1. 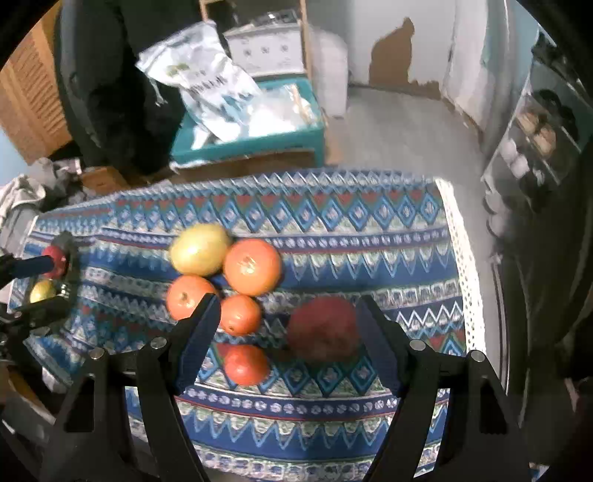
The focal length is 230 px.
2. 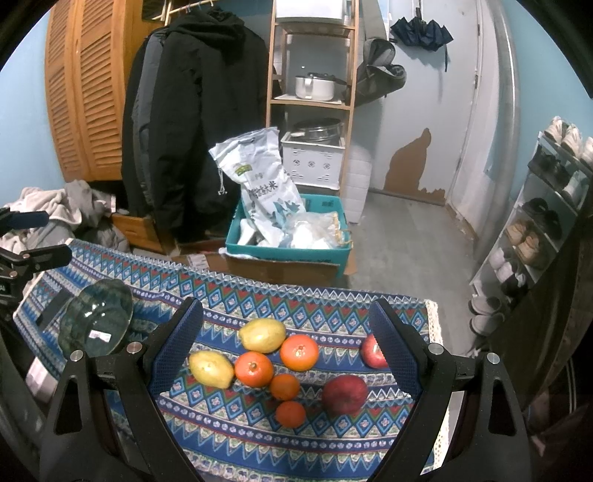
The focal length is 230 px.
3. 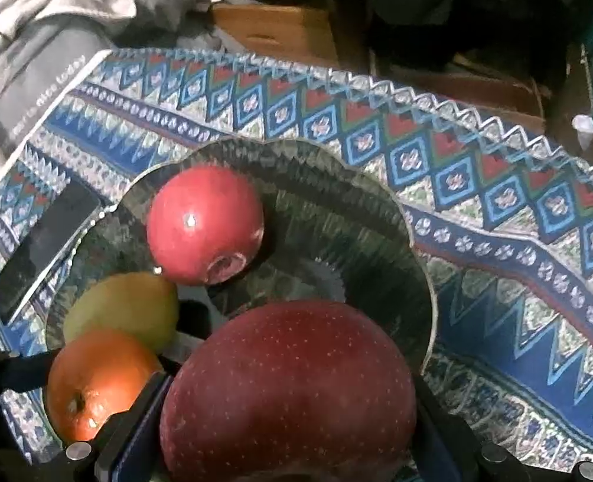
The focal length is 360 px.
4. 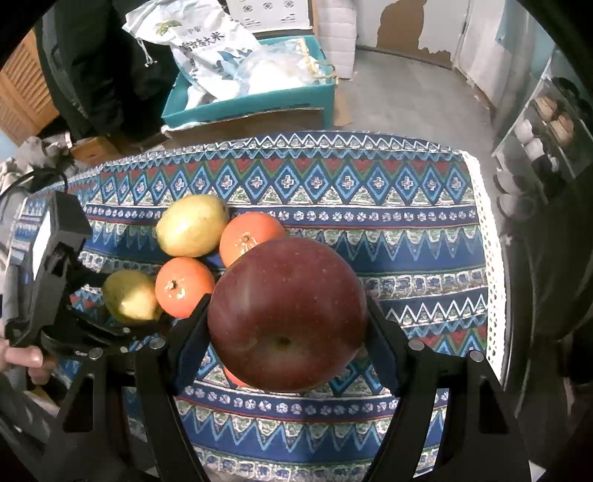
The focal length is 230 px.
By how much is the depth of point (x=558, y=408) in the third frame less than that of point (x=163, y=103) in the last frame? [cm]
38.5 centimeters.

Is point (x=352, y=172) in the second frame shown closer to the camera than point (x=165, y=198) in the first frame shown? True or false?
False.

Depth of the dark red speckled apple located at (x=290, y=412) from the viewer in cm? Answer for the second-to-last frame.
6.8 centimeters.

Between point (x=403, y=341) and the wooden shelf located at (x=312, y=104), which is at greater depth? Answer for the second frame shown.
The wooden shelf located at (x=312, y=104).

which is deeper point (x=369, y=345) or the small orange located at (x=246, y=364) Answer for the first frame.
The small orange located at (x=246, y=364).

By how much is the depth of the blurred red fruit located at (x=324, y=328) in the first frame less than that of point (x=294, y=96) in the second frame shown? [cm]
59.3 centimeters.

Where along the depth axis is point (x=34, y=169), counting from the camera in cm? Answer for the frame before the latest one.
36.5 centimeters.

